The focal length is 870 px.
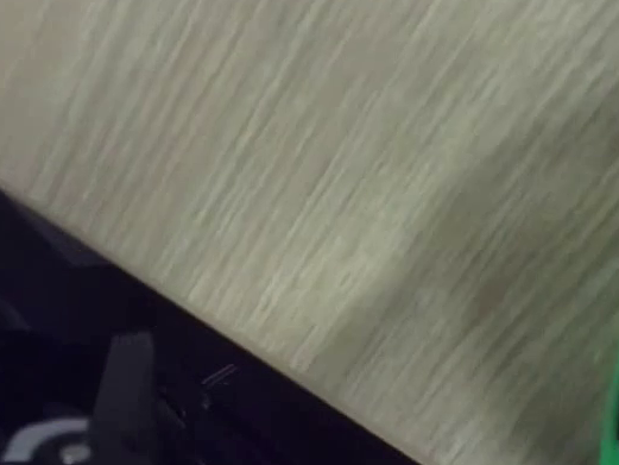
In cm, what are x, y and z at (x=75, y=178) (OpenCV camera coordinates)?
(-6.7, -1.5, 24.5)

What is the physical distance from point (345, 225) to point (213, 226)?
0.120 feet

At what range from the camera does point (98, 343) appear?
26.5cm

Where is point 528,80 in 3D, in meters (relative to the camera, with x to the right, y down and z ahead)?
(0.057, -0.040, 0.238)

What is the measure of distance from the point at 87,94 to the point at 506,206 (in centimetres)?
12.0

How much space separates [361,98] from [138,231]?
0.072m

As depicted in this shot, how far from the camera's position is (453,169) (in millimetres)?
239

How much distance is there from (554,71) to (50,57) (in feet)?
0.455

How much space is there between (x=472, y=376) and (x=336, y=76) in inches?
3.50

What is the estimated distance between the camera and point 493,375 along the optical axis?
0.778 feet

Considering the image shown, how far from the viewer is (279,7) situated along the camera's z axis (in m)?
0.243

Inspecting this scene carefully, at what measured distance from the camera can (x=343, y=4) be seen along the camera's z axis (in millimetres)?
242

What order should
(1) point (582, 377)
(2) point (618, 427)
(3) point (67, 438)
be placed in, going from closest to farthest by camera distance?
(3) point (67, 438) < (2) point (618, 427) < (1) point (582, 377)

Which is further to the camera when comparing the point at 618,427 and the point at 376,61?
the point at 376,61

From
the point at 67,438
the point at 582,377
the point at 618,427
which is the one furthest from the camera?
the point at 582,377

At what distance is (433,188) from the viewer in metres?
0.239

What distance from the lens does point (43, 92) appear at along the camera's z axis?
0.246 m

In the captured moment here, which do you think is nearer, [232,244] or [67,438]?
[67,438]

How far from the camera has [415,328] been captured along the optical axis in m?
0.239

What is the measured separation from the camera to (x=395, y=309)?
23.9cm

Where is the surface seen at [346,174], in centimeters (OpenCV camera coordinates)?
(1.0, -1.6, 24.1)

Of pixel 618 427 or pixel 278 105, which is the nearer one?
pixel 618 427

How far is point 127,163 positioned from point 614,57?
133 millimetres
